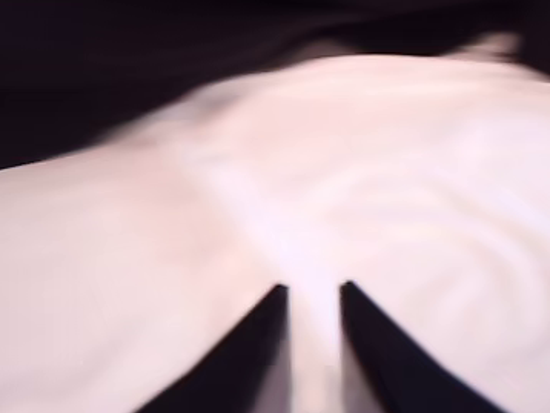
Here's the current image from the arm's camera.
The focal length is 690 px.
* **the surface at x=492, y=301 distance from lens (inches):** 13.3
* **the surface at x=177, y=404 distance from lens (inches):** 3.6
* **the surface at x=68, y=223 distance from lens (inches):** 14.0
* **the surface at x=51, y=313 distance from lens (inches):** 12.7
